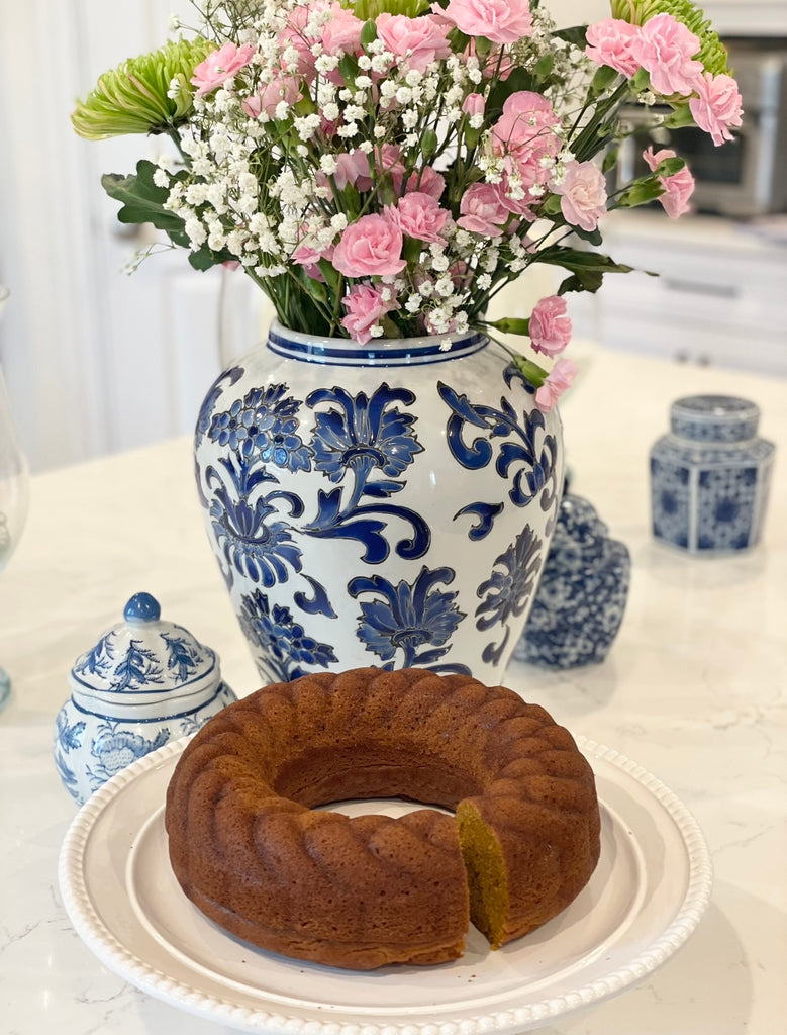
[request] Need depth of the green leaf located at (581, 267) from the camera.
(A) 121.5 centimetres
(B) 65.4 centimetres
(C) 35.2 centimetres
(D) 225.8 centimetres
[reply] A
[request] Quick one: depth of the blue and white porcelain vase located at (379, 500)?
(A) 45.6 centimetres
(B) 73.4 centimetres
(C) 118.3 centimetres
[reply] C
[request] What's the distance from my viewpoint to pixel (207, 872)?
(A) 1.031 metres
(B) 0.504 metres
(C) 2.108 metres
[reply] A
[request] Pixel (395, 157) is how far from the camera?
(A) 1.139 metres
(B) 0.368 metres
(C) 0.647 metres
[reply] A
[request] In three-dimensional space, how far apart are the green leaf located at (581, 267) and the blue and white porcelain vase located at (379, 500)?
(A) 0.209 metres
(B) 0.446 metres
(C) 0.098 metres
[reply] A
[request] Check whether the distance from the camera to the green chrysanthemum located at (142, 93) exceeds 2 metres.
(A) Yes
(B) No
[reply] B
